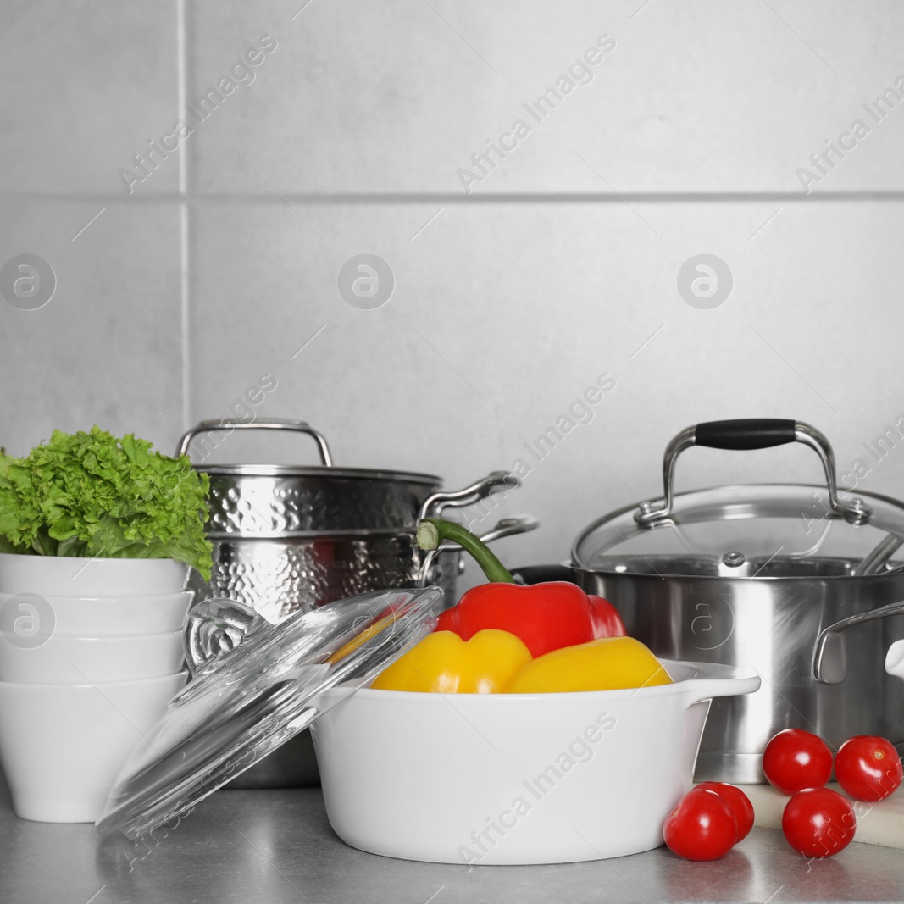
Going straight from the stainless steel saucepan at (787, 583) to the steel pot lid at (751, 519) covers 9 cm.
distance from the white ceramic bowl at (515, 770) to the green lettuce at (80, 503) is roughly 24 cm
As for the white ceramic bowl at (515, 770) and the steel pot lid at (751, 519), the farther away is the steel pot lid.
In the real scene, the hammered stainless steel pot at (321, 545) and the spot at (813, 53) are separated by 52 cm, point to point.
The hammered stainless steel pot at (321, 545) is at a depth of 86 cm.
